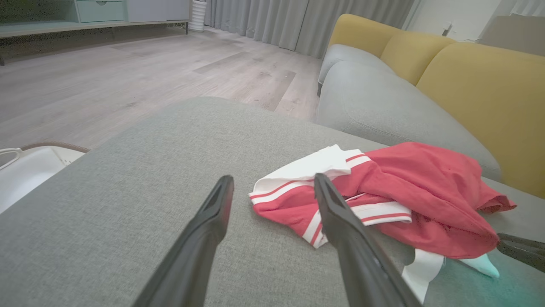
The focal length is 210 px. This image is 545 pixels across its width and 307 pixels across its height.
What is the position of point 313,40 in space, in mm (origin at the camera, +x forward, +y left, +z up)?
(3293, -648, 1964)

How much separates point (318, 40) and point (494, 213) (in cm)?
362.3

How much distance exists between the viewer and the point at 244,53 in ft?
8.038

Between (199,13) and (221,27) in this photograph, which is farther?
(221,27)

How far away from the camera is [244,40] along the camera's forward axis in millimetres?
3144

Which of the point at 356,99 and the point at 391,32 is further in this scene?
the point at 391,32

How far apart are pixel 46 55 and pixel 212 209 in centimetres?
199.7

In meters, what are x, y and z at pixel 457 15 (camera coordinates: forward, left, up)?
(1.683, -1.585, 1.266)

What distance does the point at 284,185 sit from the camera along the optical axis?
22.8 centimetres

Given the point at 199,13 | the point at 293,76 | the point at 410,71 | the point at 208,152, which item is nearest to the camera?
the point at 208,152

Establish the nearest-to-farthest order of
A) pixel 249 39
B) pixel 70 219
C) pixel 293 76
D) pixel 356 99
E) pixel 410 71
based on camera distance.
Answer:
1. pixel 70 219
2. pixel 356 99
3. pixel 410 71
4. pixel 293 76
5. pixel 249 39

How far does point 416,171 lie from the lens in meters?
0.242

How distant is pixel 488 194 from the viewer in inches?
10.30

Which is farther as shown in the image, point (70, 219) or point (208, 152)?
point (208, 152)

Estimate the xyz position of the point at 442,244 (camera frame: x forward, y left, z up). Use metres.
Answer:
(0.198, -0.166, -0.079)

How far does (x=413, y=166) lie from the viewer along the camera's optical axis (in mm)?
244

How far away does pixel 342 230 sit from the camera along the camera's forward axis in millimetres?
74

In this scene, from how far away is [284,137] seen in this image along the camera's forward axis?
35.9 cm

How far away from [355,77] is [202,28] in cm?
280.2

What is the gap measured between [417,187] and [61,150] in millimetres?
763

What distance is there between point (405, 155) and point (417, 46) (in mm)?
1842

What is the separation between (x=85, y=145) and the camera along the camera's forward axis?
2.409ft

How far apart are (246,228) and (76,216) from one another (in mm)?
161
